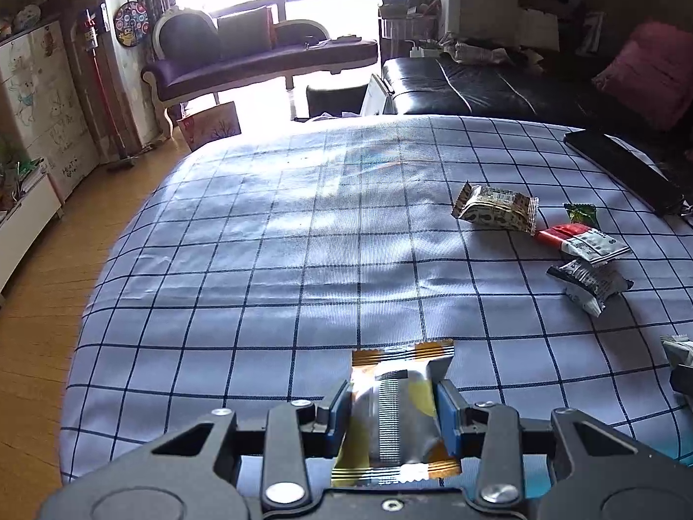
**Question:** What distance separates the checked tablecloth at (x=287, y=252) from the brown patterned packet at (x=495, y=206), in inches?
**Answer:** They're about 6.7 in apart.

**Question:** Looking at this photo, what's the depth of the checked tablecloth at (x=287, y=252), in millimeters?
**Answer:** 278 mm or so.

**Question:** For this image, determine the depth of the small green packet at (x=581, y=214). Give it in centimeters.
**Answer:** The camera is 28.7 cm from the small green packet at (x=581, y=214).

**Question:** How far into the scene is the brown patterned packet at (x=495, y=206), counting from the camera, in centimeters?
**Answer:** It's about 28.5 cm away.

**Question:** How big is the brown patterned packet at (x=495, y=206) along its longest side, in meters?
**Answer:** About 0.071 m, I think.

